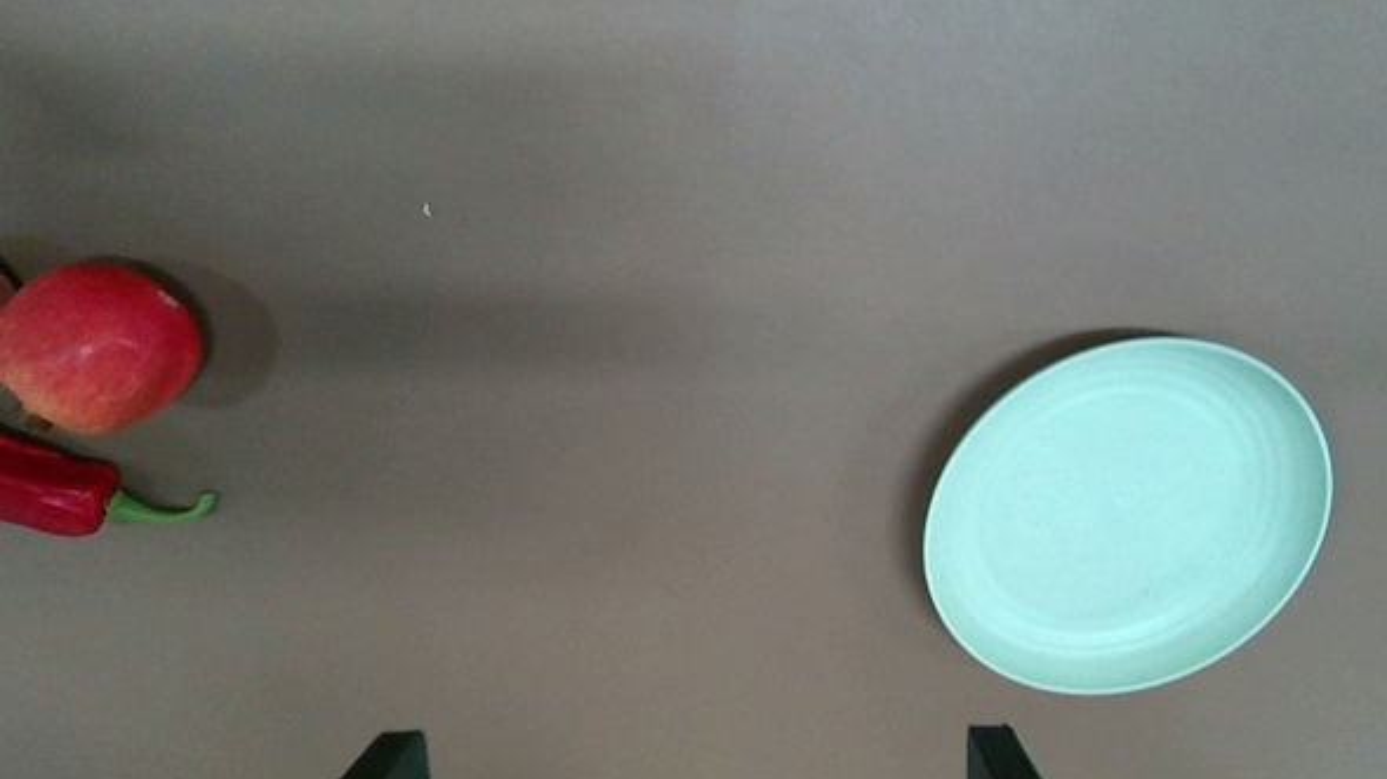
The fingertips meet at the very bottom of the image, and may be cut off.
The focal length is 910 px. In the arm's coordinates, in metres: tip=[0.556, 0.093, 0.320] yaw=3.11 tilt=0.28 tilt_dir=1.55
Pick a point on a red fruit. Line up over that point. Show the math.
Red fruit: pixel (95, 344)
Where the gripper would land: (728, 282)
Offset right in the image ≈ -0.280 m
Offset up in the image ≈ -0.007 m
Image right, in the arm's axes = (cos(yaw), sin(yaw)) = (cos(3.11), sin(3.11)) = (-1.000, 0.032)
Image up, in the arm's axes = (-sin(yaw), cos(yaw)) = (-0.032, -1.000)
Move = offset right * image right + offset up * image up = -0.280 * (-1.000, 0.032) + (-0.007) * (-0.032, -1.000) = (0.280, -0.002) m
New position = tip + move = (0.556, 0.093) + (0.280, -0.002) = (0.836, 0.091) m
Distance to move = sqrt(0.280^2 + (-0.002)^2) = 0.280 m
Lined up before the move (within 0.02 m)? 0.280 >= 0.02, so no
